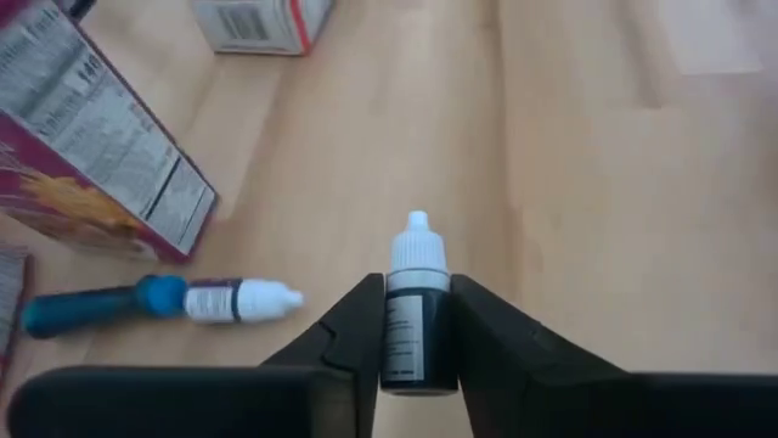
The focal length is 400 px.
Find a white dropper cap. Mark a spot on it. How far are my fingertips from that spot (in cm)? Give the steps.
Where the fingertips would meet: pixel (424, 288), depth ~ 10.9 cm
White dropper cap: pixel (419, 271), depth ~ 9.6 cm
Forward = object depth - fingertip depth = 9.6 - 10.9 = -1.3 cm
Right of the fingertips ~ -0.2 cm
Down from the fingertips ~ -0.6 cm
Straight-line distance = sqrt(forward**2 + right**2 + down**2) = sqrt((-1.3)**2 + (-0.2)**2 + (-0.6)**2) = 1.4 cm
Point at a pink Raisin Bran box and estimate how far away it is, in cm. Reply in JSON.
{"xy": [103, 186], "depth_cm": 14.0}
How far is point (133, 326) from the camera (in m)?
0.176
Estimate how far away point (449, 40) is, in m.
0.253
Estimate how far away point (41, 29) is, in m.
0.116
